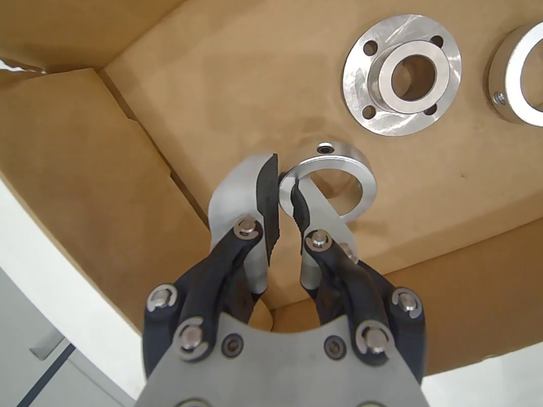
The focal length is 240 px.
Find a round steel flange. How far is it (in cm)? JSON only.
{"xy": [400, 80], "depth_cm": 12.1}
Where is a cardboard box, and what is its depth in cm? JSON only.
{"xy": [218, 24], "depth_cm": 12.3}
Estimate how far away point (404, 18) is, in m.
0.11
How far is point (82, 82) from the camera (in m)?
0.12
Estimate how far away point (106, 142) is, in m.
0.12
